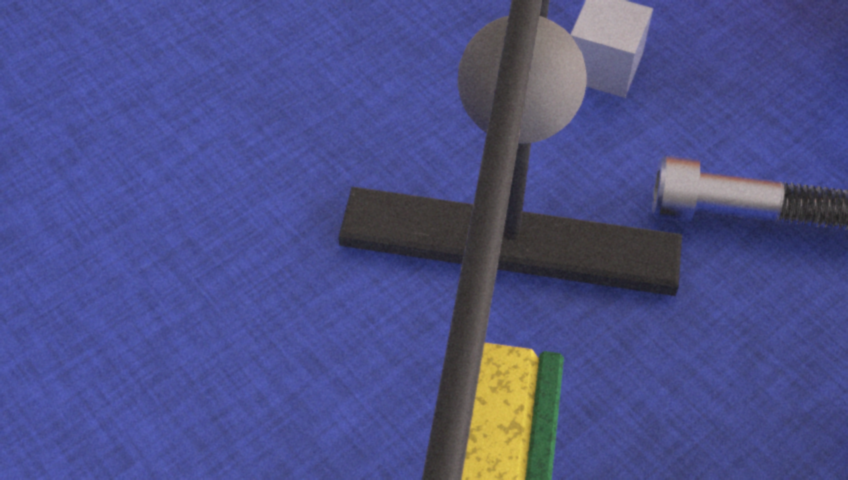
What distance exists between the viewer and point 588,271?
557 millimetres

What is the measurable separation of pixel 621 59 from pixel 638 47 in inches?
0.44

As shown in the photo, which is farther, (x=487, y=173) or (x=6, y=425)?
(x=6, y=425)

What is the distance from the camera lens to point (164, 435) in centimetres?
52.1

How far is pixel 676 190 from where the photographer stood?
22.16 inches

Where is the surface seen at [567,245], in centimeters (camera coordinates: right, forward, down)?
(6.7, 56.4, 0.3)

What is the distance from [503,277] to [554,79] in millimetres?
222

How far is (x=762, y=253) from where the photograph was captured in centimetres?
57.6

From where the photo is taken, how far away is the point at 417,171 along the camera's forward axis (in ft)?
1.976

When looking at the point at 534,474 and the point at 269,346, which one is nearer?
the point at 534,474

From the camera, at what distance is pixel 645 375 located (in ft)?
1.769

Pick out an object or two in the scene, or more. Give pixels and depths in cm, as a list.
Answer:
- block (611, 42): 60.6 cm

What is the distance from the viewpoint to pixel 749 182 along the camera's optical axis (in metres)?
0.568

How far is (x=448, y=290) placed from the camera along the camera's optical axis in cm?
56.3

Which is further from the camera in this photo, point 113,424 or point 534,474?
point 113,424

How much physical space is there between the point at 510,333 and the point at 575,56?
0.213 metres

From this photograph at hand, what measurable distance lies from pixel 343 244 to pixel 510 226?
0.264ft

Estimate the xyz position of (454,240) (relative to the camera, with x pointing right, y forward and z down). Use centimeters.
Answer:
(1.4, 56.5, 0.0)
